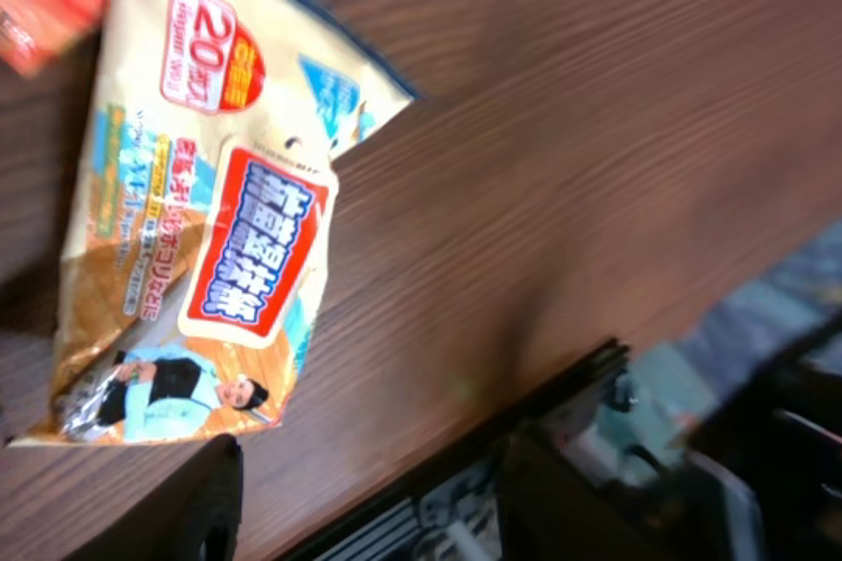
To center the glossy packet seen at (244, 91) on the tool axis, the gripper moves 4.4 centimeters to the left and 5.3 centimeters up.
